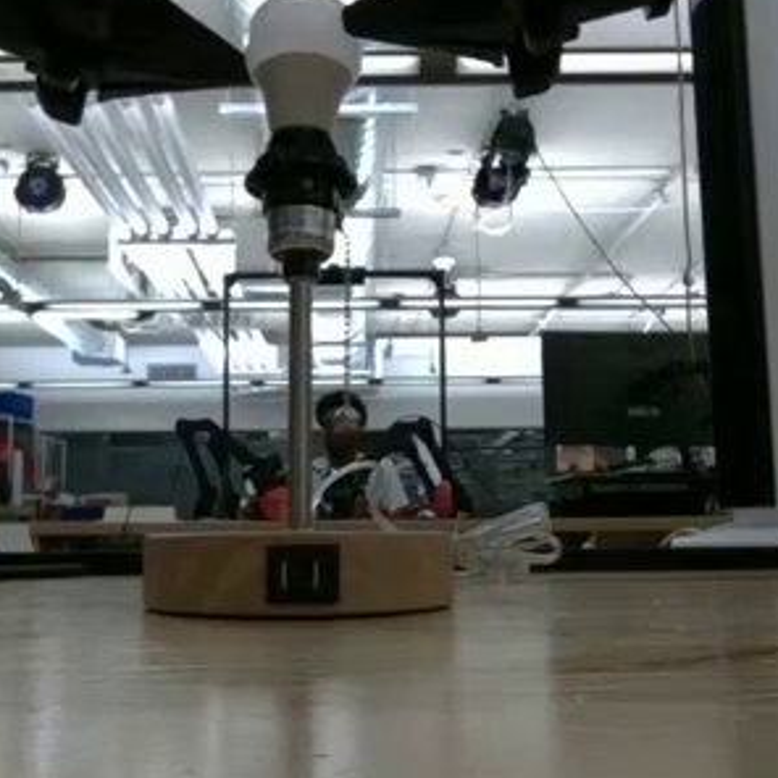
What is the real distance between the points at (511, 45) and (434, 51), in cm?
8.7
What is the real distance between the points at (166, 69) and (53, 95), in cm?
8.7
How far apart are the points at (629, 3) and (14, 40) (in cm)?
27.7
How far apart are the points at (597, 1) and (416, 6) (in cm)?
8.0
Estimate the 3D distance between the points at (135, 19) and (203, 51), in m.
0.034
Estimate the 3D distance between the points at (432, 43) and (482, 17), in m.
0.036
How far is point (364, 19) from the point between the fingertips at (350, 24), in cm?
1.0
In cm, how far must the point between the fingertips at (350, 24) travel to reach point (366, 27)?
1.2
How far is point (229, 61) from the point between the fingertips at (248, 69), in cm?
1.3
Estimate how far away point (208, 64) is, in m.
0.418
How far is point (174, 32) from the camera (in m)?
0.409
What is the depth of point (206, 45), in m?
0.416
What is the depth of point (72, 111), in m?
0.470
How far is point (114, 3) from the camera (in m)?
0.379
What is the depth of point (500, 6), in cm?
37.2
